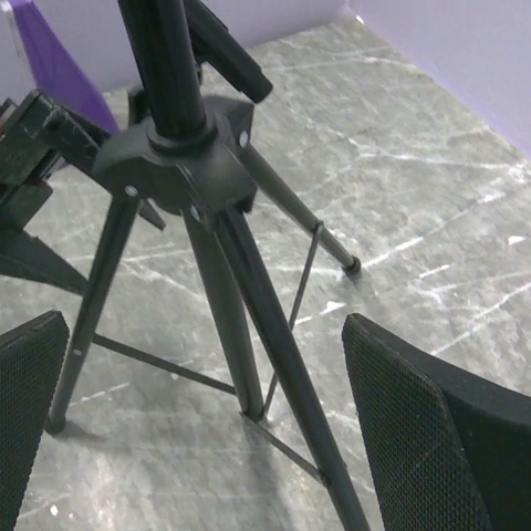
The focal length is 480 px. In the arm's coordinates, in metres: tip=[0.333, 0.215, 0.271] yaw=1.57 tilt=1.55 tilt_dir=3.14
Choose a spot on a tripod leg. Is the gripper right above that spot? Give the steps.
Tripod leg: pixel (122, 215)
Going straight down, the gripper lands at: (263, 512)
Offset right in the picture ≈ -0.041 m
Offset up in the picture ≈ 0.072 m
Picture right, in the arm's axes = (cos(yaw), sin(yaw)) = (cos(1.57), sin(1.57)) = (0.001, 1.000)
Picture up, in the arm's axes = (-sin(yaw), cos(yaw)) = (-1.000, 0.001)
Move = offset right × picture right + offset up × picture up = -0.041 × (0.001, 1.000) + 0.072 × (-1.000, 0.001) = (-0.072, -0.041) m
Target = tip + move = (0.333, 0.215) + (-0.072, -0.041) = (0.261, 0.174) m
Length of the move = √((-0.072)² + (-0.041)²) = 0.083 m
Lined up (within 0.02 m)? 0.083 ≥ 0.02, so no
